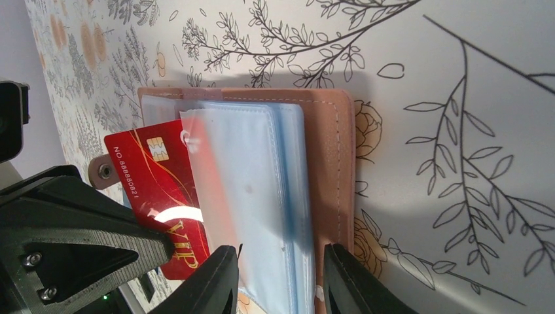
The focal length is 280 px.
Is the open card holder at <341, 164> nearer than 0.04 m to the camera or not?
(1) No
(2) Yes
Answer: 1
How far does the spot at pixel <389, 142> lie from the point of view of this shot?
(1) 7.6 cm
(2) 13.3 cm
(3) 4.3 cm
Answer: 1
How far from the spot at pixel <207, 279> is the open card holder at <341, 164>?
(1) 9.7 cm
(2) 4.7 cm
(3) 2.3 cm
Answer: 2
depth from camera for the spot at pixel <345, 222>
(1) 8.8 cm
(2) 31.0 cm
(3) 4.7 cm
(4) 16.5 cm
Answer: 1
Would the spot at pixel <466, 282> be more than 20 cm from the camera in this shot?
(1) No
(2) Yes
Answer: 1
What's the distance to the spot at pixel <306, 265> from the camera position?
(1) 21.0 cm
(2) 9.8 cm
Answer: 2
